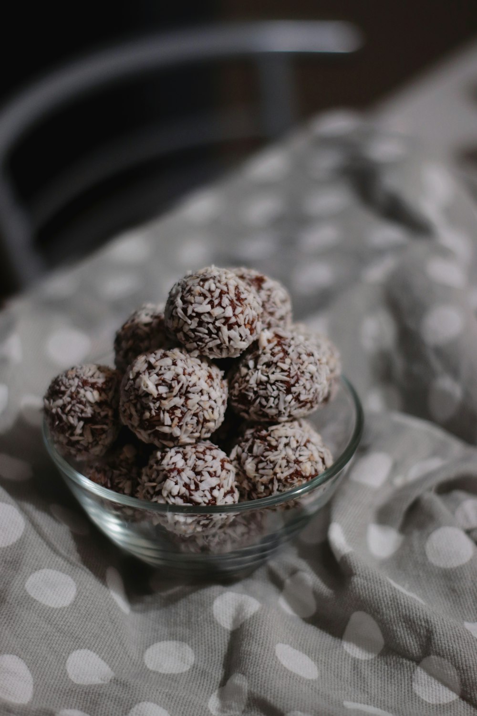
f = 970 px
Q: What is the depth value of the stack of energy balls? Use a full sentence.
A: The camera sees the stack of energy balls at a depth of 31.1 centimeters.
Q: Order the clear glass bowl and the spot at (431,386) by distance to the camera: which is closest? Use a full sentence.
A: Of the clear glass bowl and the spot at (431,386), the shallower in depth is the clear glass bowl.
Q: I'd like the distance from the camera to the round dessert truffle at pixel (172,398). Use a full sentence.
A: The z-distance from the camera to the round dessert truffle at pixel (172,398) is 30.8 centimeters.
